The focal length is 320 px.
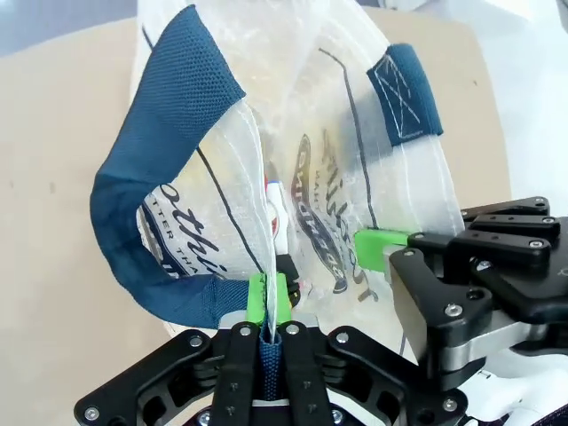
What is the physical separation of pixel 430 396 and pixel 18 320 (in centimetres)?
44.3

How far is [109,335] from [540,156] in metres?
0.903

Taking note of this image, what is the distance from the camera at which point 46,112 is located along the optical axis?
0.971ft

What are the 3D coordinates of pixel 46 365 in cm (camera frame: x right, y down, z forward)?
(-31.0, 19.3, 30.5)

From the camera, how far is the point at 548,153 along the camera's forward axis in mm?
562

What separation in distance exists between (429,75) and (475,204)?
0.262 meters

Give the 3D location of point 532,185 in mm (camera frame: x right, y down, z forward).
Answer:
(593, -77, 603)

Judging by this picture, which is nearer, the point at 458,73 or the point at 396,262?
the point at 396,262

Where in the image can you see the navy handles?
[191, 71]

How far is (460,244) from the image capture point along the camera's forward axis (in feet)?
0.386

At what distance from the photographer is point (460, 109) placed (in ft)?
1.739

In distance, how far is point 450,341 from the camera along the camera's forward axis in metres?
0.078

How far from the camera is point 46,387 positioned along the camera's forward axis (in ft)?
0.995

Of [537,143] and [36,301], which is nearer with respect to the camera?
[36,301]

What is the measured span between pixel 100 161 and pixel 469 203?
2.008 ft

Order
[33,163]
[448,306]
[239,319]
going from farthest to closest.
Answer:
1. [33,163]
2. [239,319]
3. [448,306]

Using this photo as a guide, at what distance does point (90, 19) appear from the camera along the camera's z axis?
2.674 ft

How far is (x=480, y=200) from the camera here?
561 millimetres
